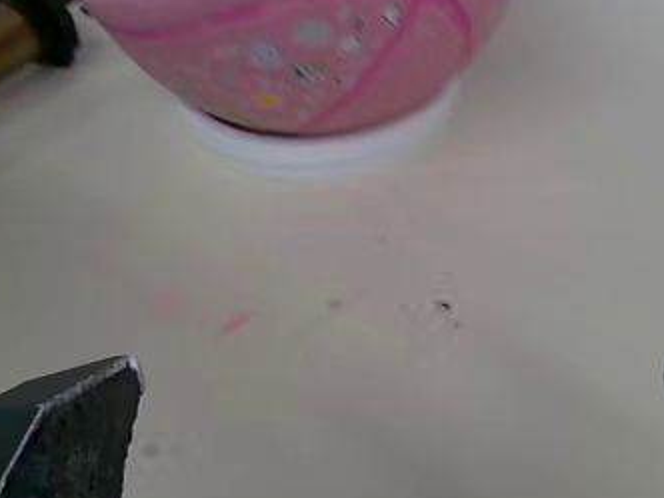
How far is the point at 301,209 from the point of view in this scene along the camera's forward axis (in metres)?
0.291

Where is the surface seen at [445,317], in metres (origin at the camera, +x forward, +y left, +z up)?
(0.241, -0.035, -0.021)

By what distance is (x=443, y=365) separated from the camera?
0.226m

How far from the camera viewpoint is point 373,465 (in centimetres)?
20.1

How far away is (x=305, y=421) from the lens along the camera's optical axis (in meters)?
0.214

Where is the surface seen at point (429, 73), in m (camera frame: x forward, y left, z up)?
(0.271, -0.032, 0.058)

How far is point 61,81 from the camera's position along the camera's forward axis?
0.379m

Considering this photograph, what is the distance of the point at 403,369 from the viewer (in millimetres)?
226

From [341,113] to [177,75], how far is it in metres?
0.056

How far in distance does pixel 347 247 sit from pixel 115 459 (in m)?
0.185

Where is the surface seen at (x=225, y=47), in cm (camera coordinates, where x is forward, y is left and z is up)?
(24.9, 3.3, 6.2)

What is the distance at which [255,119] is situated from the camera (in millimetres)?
284

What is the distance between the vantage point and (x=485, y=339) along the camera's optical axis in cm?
23.2

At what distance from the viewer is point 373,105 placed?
0.900 feet

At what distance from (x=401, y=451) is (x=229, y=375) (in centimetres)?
5.8
